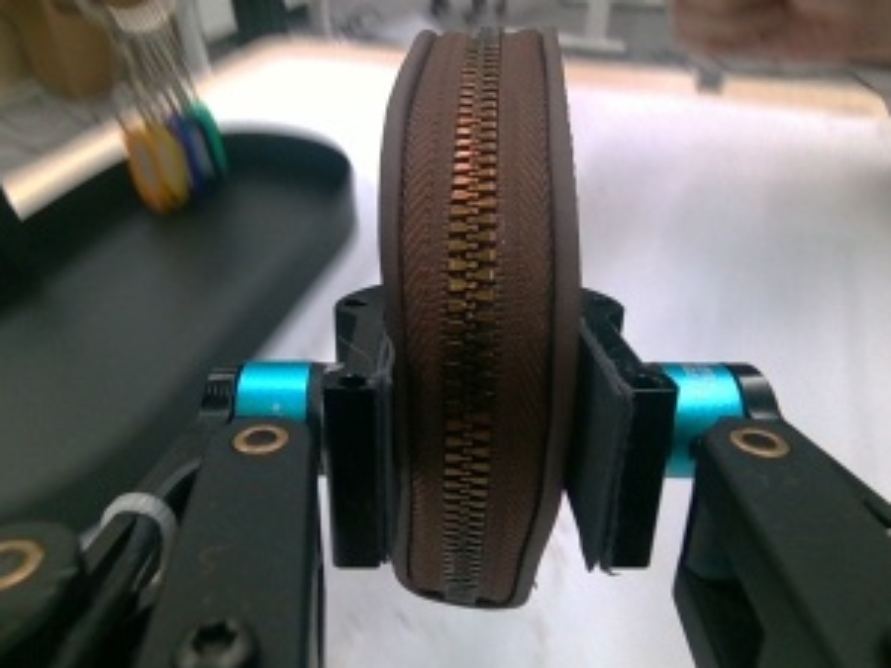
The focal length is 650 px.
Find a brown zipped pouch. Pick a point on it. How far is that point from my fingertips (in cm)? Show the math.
Where the fingertips would meet: at (471, 375), depth ≈ 11.4 cm
Brown zipped pouch: at (473, 301), depth ≈ 8.1 cm
Ahead = object depth - fingertip depth = 8.1 - 11.4 = -3.3 cm
Right of the fingertips ≈ -0.2 cm
Down from the fingertips ≈ -1.1 cm
Total distance = √(ahead² + right² + down²) = √((-3.3)² + (-0.2)² + (-1.1)²) = 3.5 cm
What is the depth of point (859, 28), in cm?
30.1
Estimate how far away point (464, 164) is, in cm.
8.4
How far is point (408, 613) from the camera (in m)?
0.19
